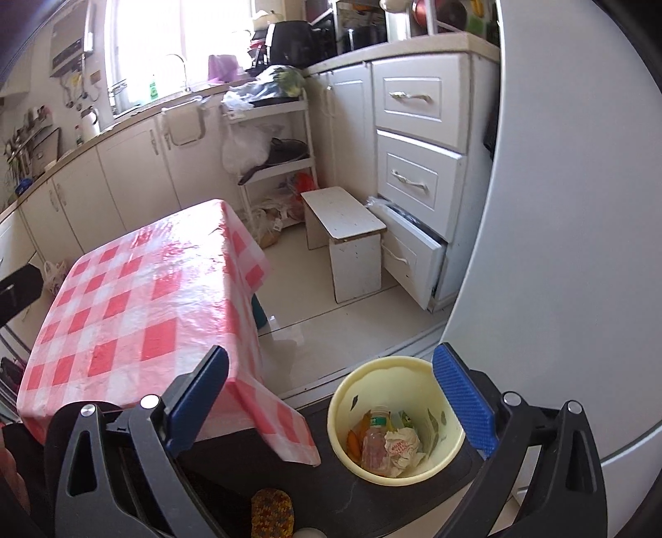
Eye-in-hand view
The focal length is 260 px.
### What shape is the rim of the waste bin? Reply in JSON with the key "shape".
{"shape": "round"}

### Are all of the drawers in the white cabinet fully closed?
No, the bottom drawer is pulled open.

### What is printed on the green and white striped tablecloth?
It's red and white checked, not green striped.

### Report the depth value at the yellow bin located at (397, 418).
0.493 m

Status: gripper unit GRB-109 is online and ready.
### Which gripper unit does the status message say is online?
The unit reported online is GRB-109.

